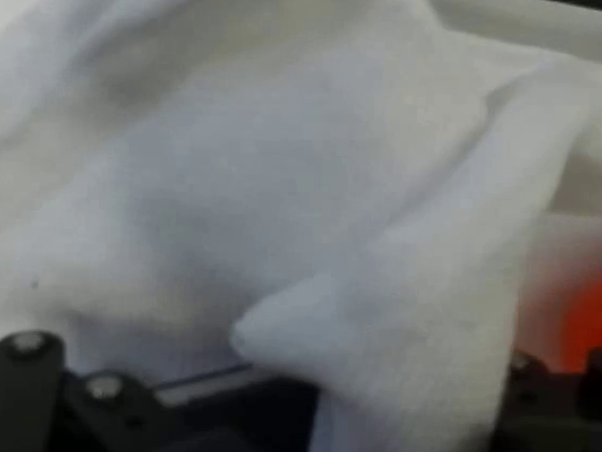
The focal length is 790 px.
Query: Range to the surface at (383, 293)?
a. 4.7 in
b. 16.3 in
c. 10.7 in
d. 7.1 in
Result: a
Query: How far back from the lens is the surface at (130, 298)?
a. 6.1 in
b. 4.2 in
c. 12.5 in
d. 8.7 in
Result: a
Query: The surface at (518, 150) — depth?
a. 12.1 in
b. 18.8 in
c. 7.8 in
d. 5.0 in
Result: d
Query: How far off is the surface at (163, 112) from the surface at (518, 150)?
a. 5.1 in
b. 2.4 in
Result: b
Query: Are the camera and the surface at (341, 93) separated by more than 12 in?
a. Yes
b. No
Result: b
Query: In this picture, how far from the camera is the surface at (163, 112)?
a. 5.7 in
b. 2.9 in
c. 1.5 in
d. 11.3 in
Result: a
Query: what's the real distance the surface at (507, 255) to the surface at (186, 217)
a. 1.3 in
b. 2.3 in
Result: b
